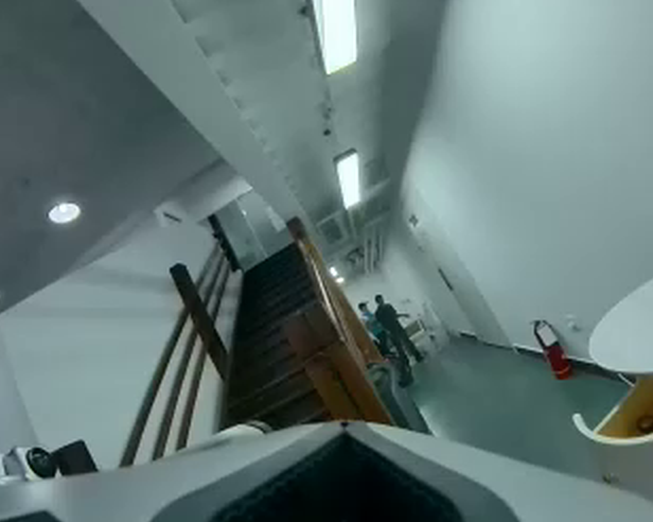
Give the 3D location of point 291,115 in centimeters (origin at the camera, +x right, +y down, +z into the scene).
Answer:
(-26.6, -106.7, 225.1)

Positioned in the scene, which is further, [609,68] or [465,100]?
[465,100]

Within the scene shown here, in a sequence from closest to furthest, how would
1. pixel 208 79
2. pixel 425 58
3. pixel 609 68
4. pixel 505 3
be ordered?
pixel 609 68, pixel 505 3, pixel 208 79, pixel 425 58

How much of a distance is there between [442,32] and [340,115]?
122.2cm

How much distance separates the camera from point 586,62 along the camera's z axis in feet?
2.611

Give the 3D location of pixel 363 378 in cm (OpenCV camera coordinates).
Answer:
(11.9, 38.8, 100.6)

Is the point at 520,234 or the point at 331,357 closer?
the point at 331,357

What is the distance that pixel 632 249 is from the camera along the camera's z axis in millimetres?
999

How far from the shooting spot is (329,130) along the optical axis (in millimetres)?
2688

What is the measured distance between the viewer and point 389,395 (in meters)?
2.324

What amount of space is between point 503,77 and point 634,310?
115.0 centimetres

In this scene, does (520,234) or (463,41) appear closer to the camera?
(463,41)

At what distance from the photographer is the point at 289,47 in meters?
1.648

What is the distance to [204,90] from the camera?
1351 millimetres

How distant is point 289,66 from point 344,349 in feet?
5.545

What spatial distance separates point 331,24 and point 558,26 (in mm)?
878

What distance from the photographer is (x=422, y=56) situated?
1.748 meters

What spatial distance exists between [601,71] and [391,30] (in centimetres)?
152.3

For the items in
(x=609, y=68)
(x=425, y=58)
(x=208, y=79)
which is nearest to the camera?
(x=609, y=68)

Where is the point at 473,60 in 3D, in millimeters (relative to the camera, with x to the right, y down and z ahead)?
(716, -1012, 1356)

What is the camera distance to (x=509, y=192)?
1.728m

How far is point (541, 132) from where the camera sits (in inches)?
47.58

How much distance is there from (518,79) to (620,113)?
50.6 centimetres
